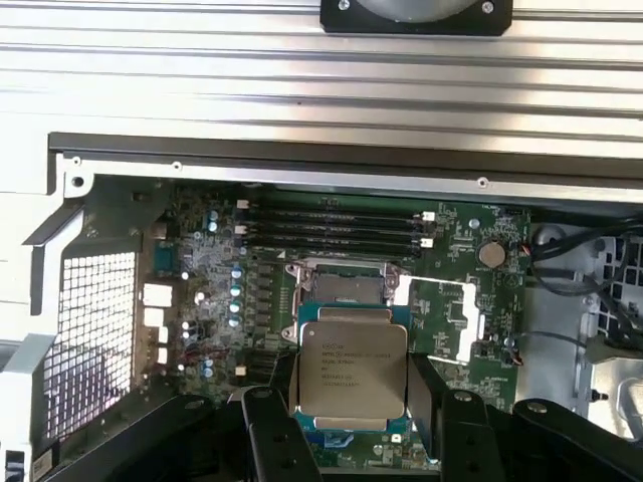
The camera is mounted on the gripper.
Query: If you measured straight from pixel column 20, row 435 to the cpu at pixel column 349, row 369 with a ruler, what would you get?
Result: Estimated: 0.171 m.
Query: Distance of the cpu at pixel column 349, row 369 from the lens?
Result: Roughly 0.160 m.
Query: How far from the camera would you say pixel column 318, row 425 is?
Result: Around 0.160 m.
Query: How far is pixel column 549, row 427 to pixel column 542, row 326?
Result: Just about 0.273 m.
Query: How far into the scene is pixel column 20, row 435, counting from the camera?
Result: 0.196 m, roughly.
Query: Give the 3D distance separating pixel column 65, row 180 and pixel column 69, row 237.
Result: About 0.034 m apart.
